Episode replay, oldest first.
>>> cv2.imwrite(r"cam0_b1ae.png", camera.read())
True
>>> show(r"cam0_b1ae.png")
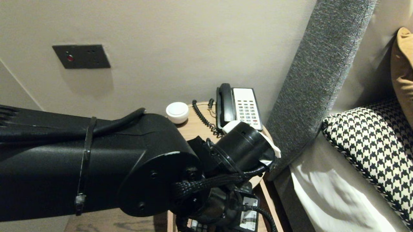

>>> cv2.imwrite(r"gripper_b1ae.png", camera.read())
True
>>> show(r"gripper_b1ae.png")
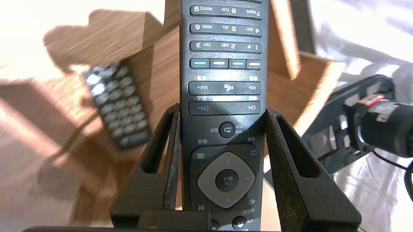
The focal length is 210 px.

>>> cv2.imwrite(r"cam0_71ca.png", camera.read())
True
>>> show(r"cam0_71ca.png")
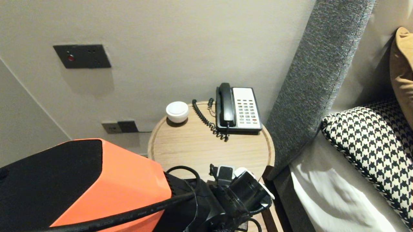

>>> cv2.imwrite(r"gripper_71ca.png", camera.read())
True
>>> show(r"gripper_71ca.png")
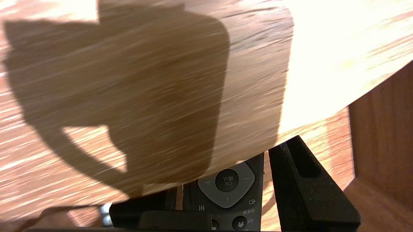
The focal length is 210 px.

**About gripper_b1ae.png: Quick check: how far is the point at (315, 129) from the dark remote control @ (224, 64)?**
about 0.342 meters

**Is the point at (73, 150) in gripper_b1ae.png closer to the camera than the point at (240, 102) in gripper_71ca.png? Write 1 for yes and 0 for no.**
0

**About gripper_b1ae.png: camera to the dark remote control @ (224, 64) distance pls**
about 0.098 meters

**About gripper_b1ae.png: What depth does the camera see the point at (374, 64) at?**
about 0.443 meters

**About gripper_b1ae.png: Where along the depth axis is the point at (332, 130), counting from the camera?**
about 0.391 meters

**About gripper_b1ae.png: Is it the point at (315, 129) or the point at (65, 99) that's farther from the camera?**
the point at (315, 129)

